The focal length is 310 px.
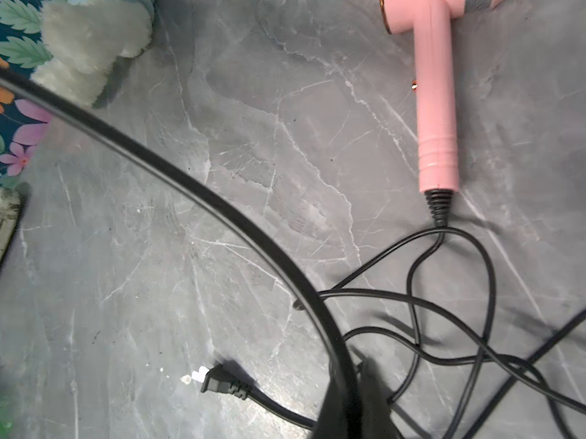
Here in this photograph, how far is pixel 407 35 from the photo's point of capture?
12.71 inches

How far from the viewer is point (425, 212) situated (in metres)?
0.273

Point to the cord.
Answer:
(319,315)

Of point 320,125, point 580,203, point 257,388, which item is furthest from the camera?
point 320,125

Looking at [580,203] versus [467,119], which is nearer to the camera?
[580,203]

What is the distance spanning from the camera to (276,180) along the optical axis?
36.3 cm

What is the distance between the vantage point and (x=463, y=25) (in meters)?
0.295

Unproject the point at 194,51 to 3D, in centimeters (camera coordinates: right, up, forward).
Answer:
(-14.0, 23.3, 48.6)

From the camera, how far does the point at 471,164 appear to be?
0.859 feet

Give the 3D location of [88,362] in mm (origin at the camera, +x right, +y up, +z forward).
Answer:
(-246, -165, 434)

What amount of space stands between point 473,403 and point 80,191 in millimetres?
577

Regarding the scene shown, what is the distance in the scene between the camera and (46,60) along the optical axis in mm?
639

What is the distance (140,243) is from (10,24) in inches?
17.64

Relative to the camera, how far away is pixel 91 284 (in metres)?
0.467

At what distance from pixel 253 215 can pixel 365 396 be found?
11.67 inches

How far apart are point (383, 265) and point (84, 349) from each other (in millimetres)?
397

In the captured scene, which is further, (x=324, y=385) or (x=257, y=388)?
(x=257, y=388)

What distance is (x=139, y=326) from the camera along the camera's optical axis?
409 millimetres
